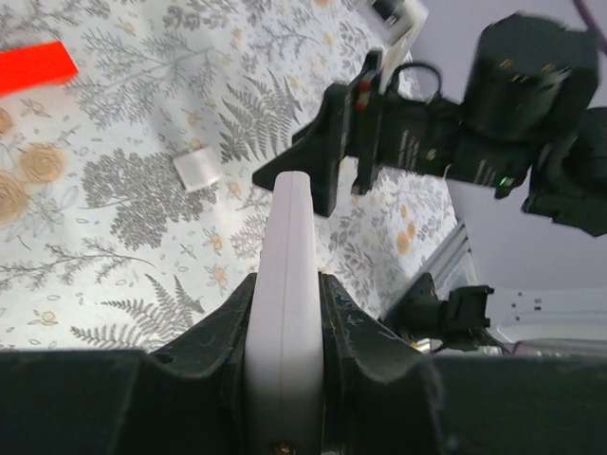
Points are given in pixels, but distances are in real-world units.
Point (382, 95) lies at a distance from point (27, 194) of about 26.9 cm.
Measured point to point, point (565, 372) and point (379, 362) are 4.4 cm apart.
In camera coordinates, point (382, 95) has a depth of 29.1 cm.
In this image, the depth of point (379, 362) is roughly 7.6 cm.
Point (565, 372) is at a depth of 3.4 cm.
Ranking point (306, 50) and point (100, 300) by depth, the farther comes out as point (306, 50).
